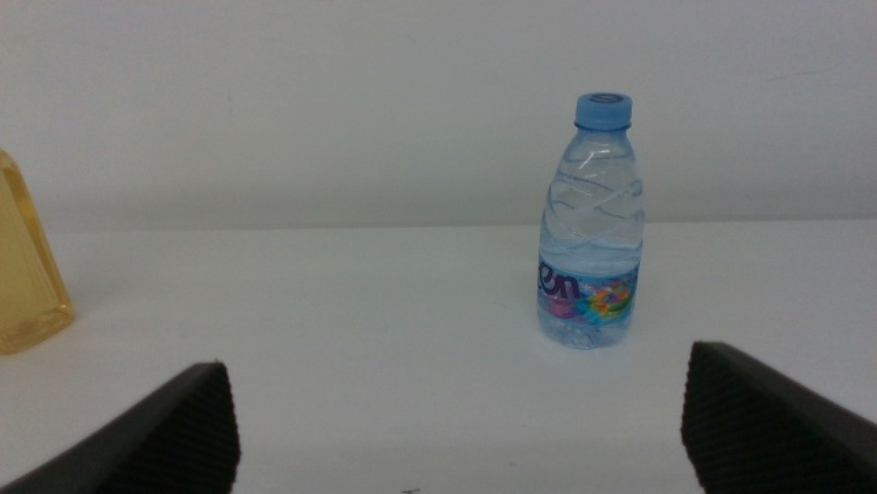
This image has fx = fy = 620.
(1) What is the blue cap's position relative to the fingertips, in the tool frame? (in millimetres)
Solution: right: 89 mm / up: 25 mm / forward: 261 mm
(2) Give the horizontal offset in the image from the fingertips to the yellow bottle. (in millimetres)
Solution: left: 299 mm
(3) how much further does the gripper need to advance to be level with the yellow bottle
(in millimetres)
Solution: around 306 mm
